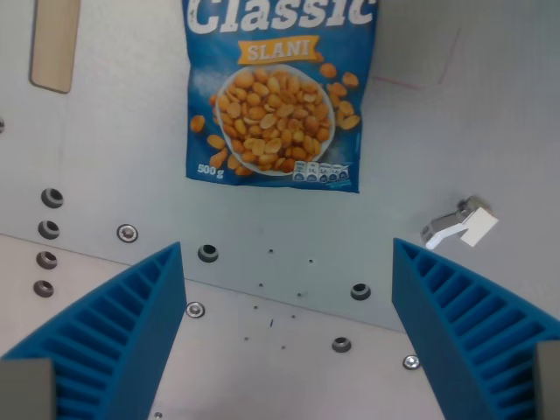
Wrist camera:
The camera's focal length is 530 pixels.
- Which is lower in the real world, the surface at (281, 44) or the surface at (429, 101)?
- The surface at (429, 101) is lower.
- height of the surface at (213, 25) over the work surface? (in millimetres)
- It's 30 mm up.
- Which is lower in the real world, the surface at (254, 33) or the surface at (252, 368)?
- The surface at (252, 368) is lower.
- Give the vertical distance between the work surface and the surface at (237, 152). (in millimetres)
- It's 21 mm up.
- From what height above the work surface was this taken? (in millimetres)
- The camera is at 409 mm.
